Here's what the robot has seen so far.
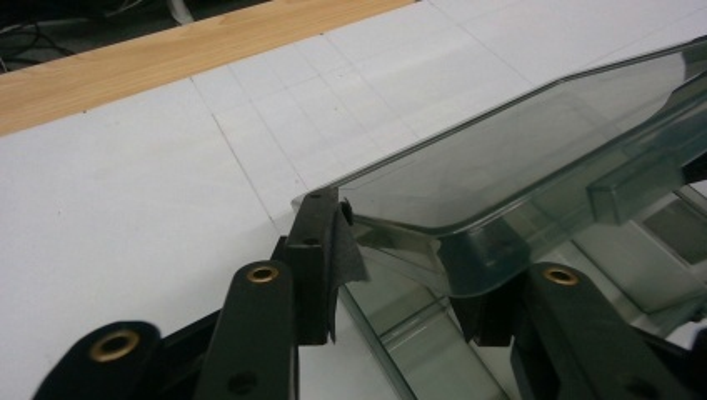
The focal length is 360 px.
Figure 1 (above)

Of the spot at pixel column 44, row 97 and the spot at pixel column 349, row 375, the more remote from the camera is the spot at pixel column 44, row 97.
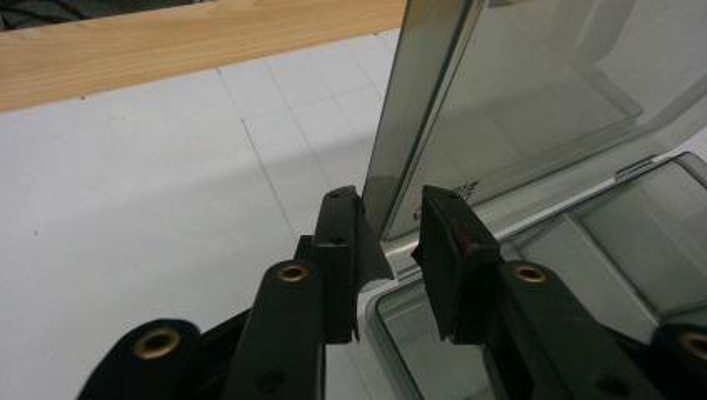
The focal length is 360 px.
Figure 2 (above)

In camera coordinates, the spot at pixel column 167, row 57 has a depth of 10.0 in.
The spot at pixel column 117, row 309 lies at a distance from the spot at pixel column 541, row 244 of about 7.9 in.
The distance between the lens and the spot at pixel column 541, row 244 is 7.1 in.
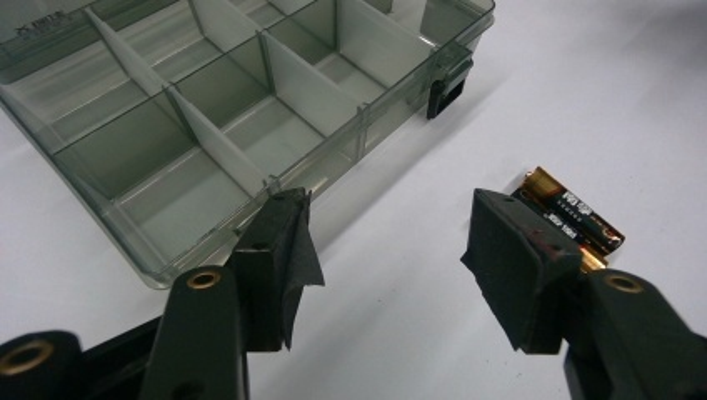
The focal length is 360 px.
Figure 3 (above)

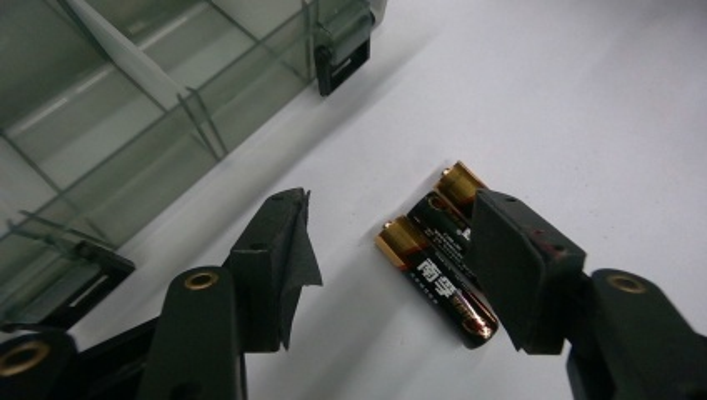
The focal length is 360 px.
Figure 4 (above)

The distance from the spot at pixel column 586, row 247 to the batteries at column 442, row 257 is 2.5 in.
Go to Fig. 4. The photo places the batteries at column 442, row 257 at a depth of 4.7 in.
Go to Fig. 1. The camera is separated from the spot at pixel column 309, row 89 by 11.3 in.
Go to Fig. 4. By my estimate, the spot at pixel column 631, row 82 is 6.7 in from the camera.
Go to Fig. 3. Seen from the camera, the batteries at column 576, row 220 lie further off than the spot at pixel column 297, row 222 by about 2.7 in.
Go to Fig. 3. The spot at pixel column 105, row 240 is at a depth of 6.1 in.
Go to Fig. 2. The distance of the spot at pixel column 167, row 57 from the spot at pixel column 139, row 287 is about 6.8 in.
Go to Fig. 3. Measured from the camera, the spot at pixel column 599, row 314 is 2.4 in away.
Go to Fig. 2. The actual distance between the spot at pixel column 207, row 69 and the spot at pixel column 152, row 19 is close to 3.6 in.
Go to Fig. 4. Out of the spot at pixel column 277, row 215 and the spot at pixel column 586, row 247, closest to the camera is the spot at pixel column 277, row 215.
